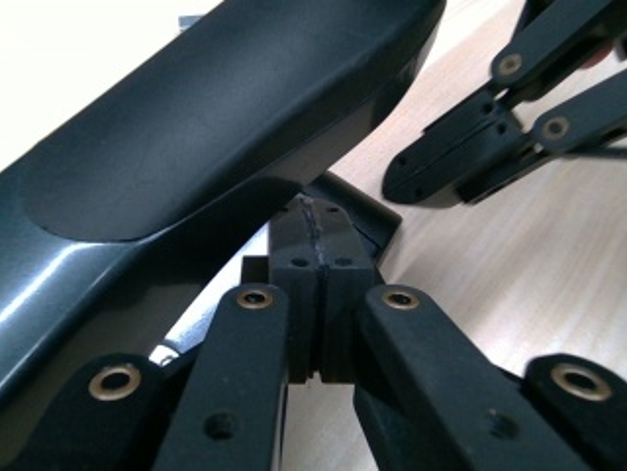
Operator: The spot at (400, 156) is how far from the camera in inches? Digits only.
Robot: 5.2
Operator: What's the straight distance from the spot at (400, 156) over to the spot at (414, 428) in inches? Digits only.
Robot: 3.6
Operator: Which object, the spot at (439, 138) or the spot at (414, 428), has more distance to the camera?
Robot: spot at (439, 138)
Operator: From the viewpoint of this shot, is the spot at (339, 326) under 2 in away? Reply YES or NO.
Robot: NO
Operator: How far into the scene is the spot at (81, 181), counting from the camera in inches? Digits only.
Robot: 2.3
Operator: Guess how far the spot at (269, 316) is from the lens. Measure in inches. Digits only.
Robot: 2.7
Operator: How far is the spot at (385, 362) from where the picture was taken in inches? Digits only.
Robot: 2.7
